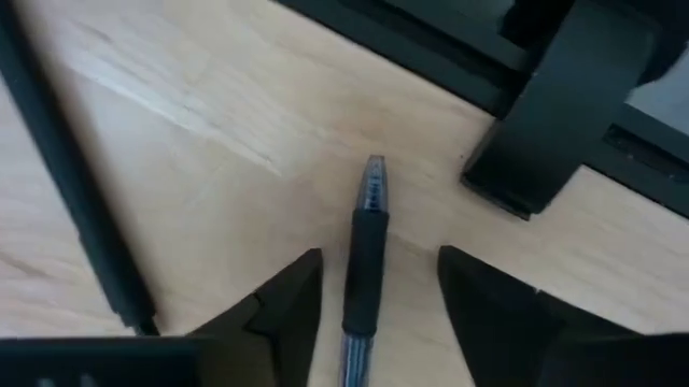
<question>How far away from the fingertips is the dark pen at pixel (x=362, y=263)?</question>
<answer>1.5 cm</answer>
